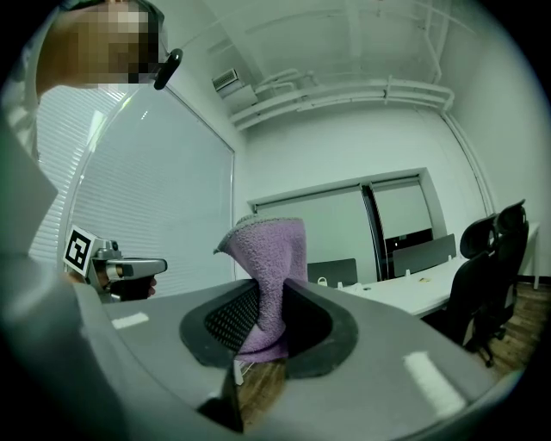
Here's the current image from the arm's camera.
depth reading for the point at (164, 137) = 0.657 meters
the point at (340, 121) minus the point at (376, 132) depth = 0.187 meters
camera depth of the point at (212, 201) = 1.062 meters
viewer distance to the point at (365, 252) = 1.131 meters
